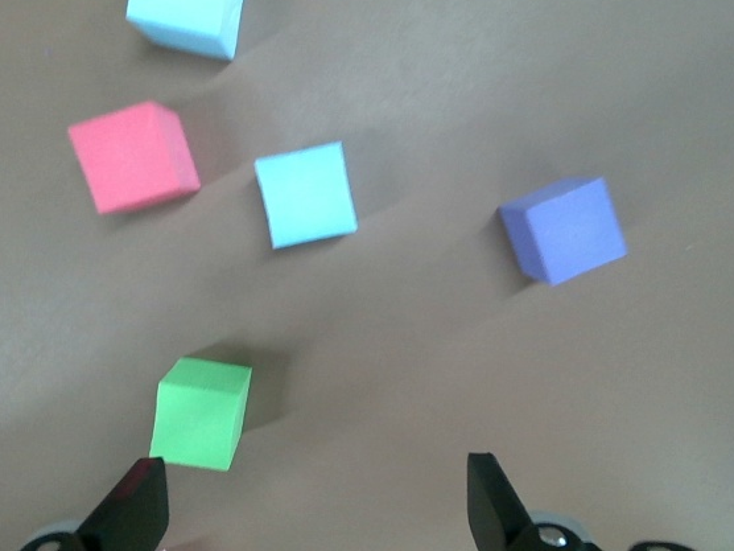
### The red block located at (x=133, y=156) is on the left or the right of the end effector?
Left

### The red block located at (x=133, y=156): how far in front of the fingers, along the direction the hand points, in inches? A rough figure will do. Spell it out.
Eight inches

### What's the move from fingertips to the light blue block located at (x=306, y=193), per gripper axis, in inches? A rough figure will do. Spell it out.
Left by one inch, up by four inches and forward by eight inches

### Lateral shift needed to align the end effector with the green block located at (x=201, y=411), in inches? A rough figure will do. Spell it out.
Left by four inches

